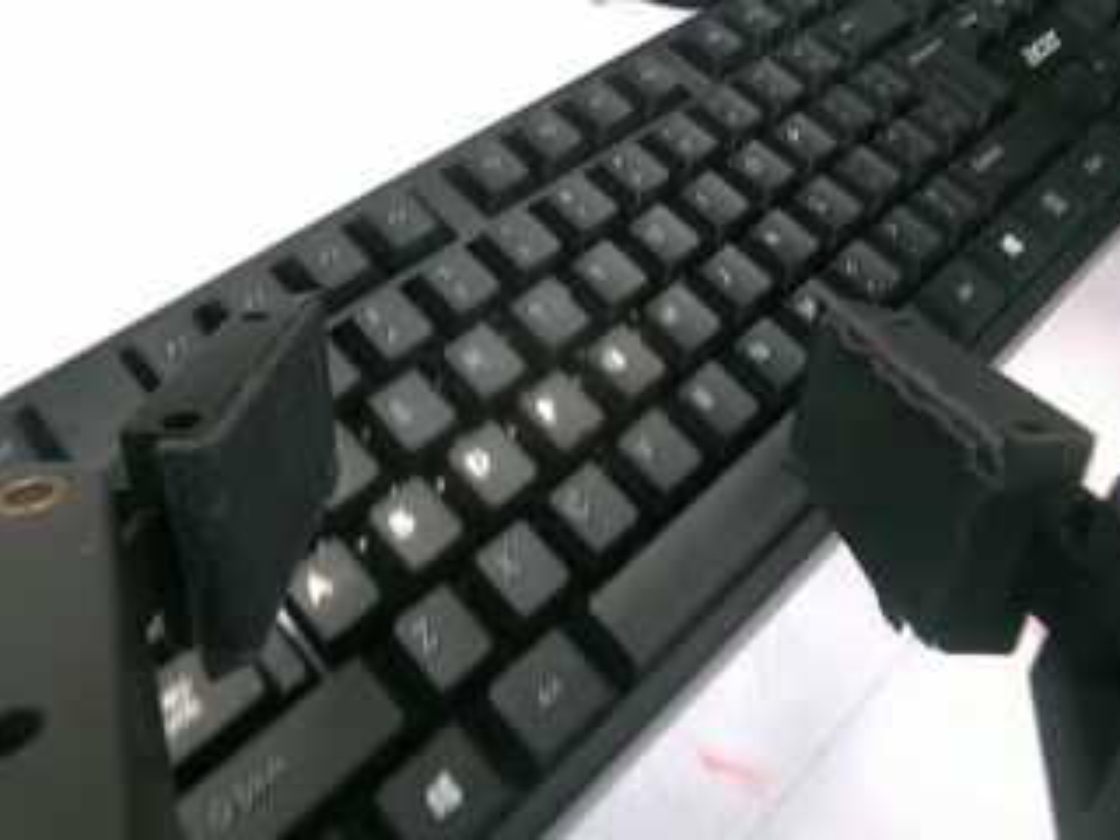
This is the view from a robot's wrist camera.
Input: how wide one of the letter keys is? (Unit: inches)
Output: Around 0.5 inches.
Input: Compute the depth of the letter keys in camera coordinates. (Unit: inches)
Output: Around 6.1 inches.
